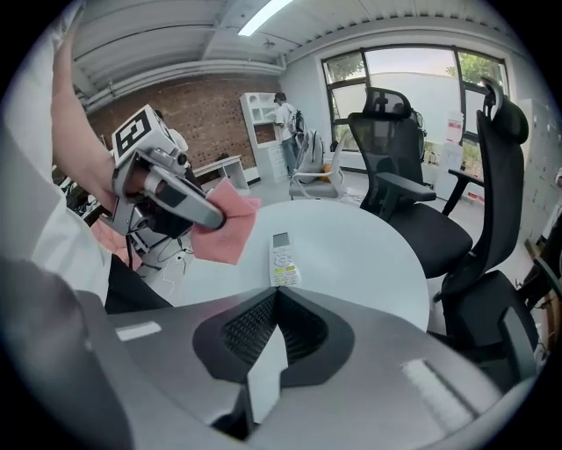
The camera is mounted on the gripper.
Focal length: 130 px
Operator: Camera-to-pink cloth near (230, 230) range?
Robot: approx. 15.3 cm
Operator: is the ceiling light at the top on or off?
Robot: switched on
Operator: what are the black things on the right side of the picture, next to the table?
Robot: office chairs
Operator: Which one's further back, the point at (356, 185) or the white remote control near (282, 257)?
Robot: the point at (356, 185)
Operator: What's the distance from my viewpoint to the point at (182, 231)?
Robot: approx. 15.8 cm
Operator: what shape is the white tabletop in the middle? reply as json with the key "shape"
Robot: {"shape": "round"}
